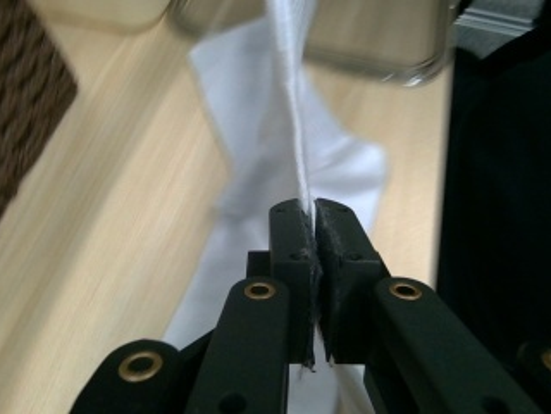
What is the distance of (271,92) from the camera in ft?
0.807

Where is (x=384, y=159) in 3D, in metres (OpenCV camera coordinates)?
(0.066, -0.029, 0.226)

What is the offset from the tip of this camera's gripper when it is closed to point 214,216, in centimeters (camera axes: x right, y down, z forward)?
(-4.3, -0.2, 9.3)

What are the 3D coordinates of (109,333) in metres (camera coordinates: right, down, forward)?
(-0.080, 0.061, 0.179)

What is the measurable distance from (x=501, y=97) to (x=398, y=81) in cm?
8.5

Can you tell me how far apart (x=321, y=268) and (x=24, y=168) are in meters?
0.196

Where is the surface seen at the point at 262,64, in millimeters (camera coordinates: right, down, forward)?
(-9, -98, 257)

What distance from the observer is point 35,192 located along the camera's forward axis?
21.0 cm

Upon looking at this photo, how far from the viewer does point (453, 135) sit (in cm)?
28.4

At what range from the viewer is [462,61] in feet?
1.171

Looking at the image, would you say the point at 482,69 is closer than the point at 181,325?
No

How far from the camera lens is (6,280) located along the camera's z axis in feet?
0.615

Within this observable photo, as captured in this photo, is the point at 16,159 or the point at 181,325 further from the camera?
the point at 16,159

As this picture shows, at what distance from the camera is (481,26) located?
133.9cm

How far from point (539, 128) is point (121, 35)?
288 millimetres

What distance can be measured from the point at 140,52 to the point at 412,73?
0.617ft

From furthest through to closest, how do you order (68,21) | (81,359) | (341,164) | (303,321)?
(68,21)
(341,164)
(81,359)
(303,321)

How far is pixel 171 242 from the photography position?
0.655 ft

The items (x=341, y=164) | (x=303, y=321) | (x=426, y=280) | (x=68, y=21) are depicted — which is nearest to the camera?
(x=303, y=321)

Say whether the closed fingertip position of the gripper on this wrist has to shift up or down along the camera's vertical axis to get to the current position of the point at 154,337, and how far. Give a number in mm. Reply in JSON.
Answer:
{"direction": "down", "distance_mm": 55}

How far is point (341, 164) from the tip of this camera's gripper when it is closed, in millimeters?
119

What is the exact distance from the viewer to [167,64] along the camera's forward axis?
0.255 meters

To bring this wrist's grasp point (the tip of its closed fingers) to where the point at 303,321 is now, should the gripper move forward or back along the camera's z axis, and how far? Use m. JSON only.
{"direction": "back", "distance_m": 0.032}

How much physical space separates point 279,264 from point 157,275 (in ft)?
0.425

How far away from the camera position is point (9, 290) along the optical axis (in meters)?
0.185

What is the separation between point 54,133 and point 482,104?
0.300 m

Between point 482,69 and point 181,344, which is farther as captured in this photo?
point 482,69
